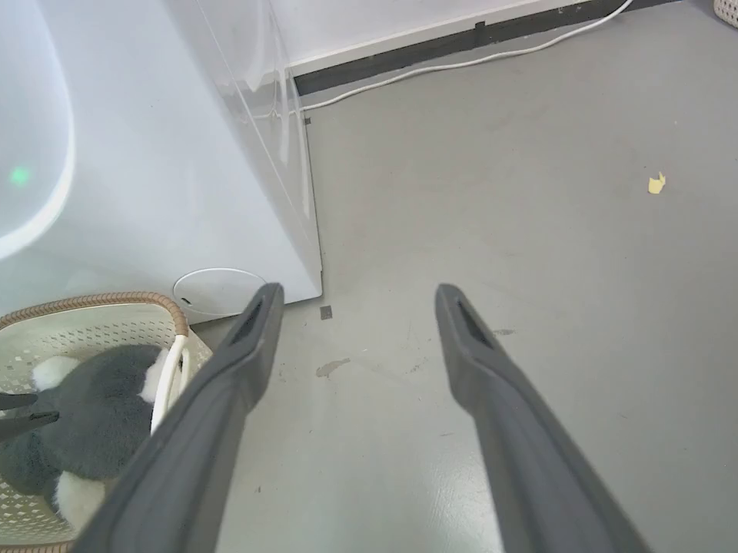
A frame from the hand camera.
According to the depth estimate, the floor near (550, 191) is 57.5cm from the camera.
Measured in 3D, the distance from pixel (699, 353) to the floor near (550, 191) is 27.8cm.
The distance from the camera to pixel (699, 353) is 42.6cm.
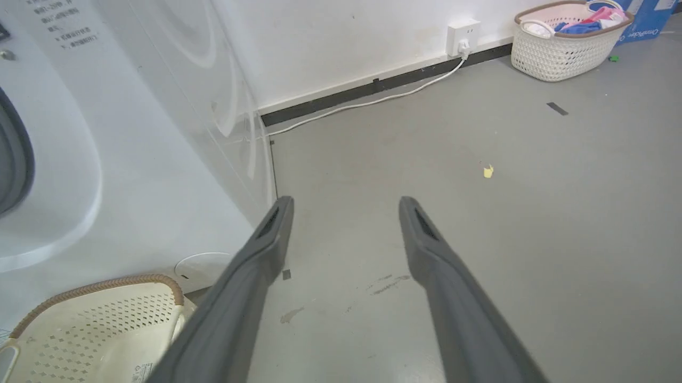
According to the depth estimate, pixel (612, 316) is 38.1cm from the camera.
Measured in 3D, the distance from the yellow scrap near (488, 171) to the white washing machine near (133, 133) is 65.9cm.
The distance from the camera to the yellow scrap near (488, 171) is 60.9cm.
